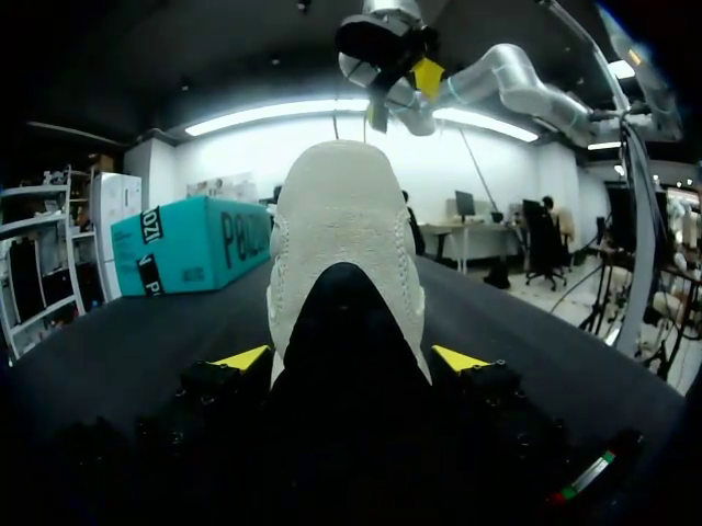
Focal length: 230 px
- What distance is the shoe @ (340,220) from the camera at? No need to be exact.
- About 72 millimetres.
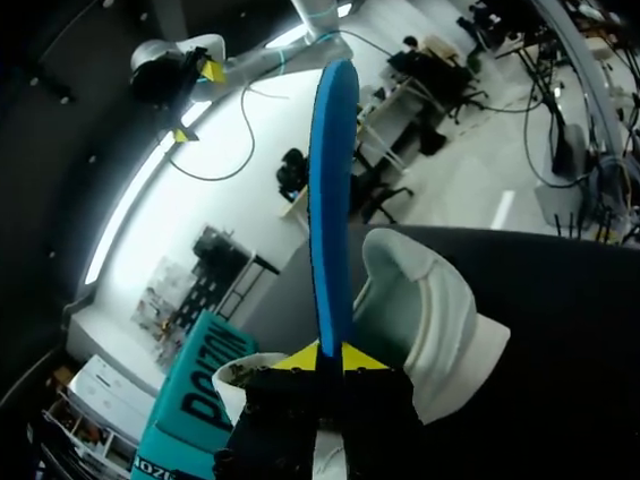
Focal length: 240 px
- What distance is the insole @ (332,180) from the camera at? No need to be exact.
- About 95 millimetres.
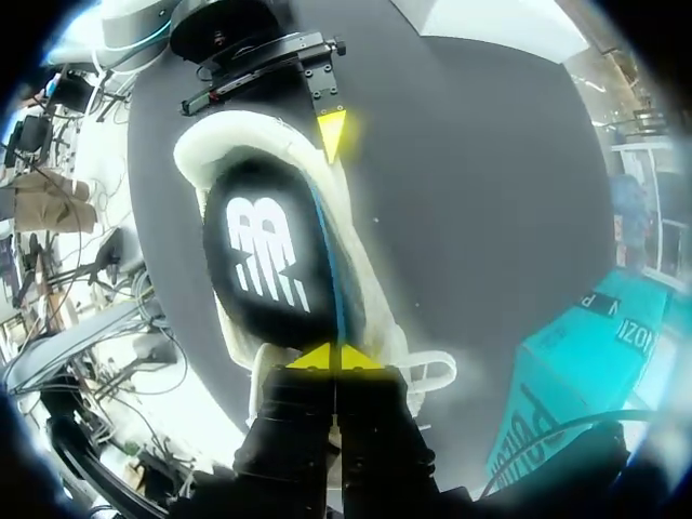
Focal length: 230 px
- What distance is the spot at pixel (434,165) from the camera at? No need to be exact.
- About 172 millimetres.
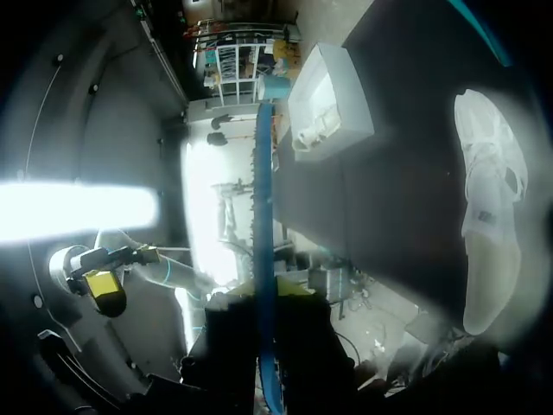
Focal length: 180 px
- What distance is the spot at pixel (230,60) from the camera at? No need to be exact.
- About 2570 millimetres.
